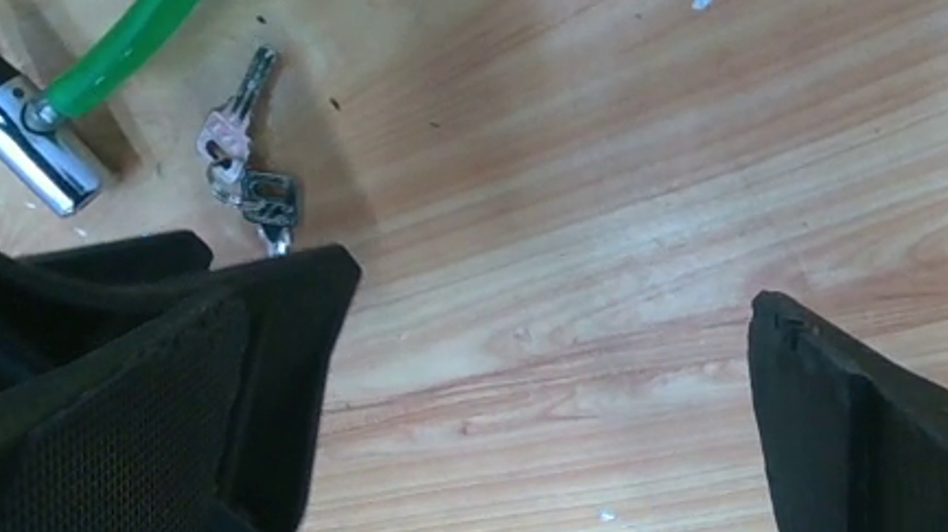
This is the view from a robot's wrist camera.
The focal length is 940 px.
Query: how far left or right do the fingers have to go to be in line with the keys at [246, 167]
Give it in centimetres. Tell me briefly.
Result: 7.6cm left, approximately.
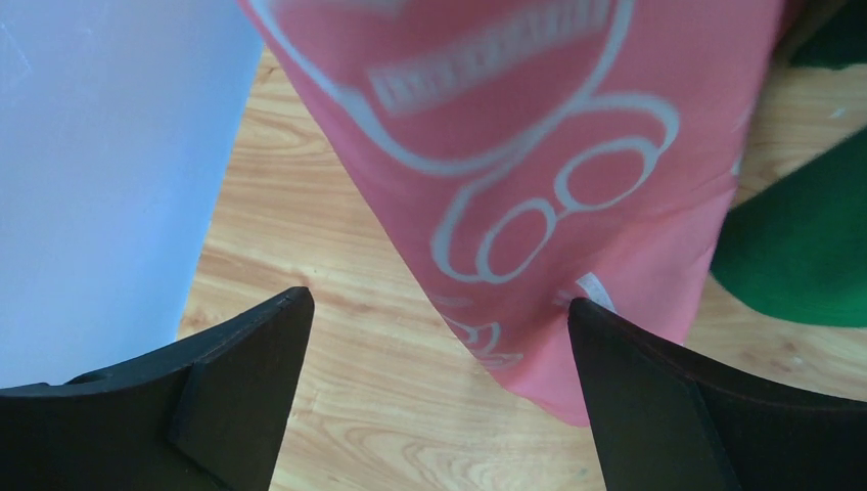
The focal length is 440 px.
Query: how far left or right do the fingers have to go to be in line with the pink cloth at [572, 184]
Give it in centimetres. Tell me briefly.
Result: 3.0cm right, approximately.
